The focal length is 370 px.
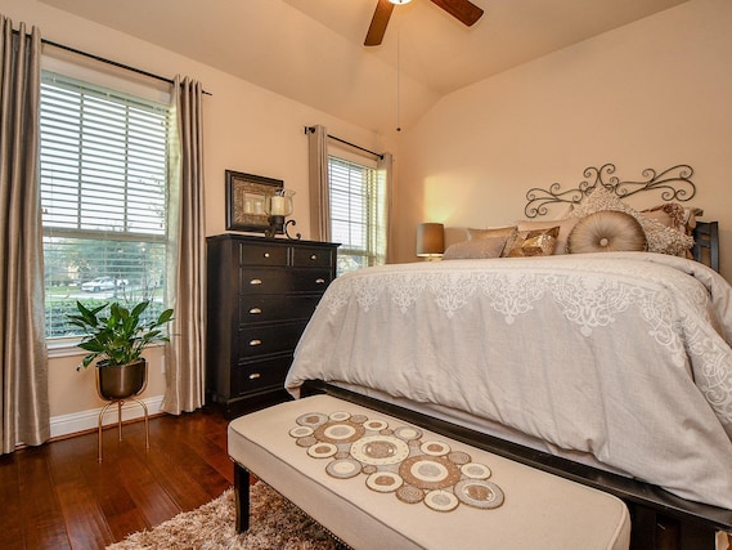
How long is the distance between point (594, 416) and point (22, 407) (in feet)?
8.87

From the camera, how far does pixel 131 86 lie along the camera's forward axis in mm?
2496

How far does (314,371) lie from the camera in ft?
6.06

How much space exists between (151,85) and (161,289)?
142cm

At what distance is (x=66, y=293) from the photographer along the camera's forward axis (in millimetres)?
2250

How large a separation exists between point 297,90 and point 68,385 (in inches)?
113

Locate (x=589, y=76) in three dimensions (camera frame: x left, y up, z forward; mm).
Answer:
(-1877, 1662, 3097)

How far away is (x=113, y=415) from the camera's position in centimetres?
234

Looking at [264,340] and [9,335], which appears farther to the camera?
[264,340]

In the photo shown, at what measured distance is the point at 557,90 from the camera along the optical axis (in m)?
3.28

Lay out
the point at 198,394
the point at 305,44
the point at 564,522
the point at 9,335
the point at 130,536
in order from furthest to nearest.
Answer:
the point at 305,44
the point at 198,394
the point at 9,335
the point at 130,536
the point at 564,522

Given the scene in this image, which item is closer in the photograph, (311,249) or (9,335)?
(9,335)

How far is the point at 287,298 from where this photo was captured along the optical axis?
9.10 feet

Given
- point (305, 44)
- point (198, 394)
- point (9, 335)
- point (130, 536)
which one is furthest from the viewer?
point (305, 44)

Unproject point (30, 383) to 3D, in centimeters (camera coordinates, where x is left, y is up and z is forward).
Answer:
(180, -58, 198)

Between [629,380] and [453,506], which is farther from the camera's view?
[629,380]

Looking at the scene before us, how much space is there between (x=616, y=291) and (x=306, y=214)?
9.36 ft

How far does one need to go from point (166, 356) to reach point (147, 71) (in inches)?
77.4

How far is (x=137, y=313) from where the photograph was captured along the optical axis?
203 cm

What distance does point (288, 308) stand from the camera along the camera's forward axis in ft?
9.11

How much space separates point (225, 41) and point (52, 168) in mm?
1485

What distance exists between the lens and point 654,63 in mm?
2784

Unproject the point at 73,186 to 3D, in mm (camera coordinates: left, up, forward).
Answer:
(1787, 543, 2262)
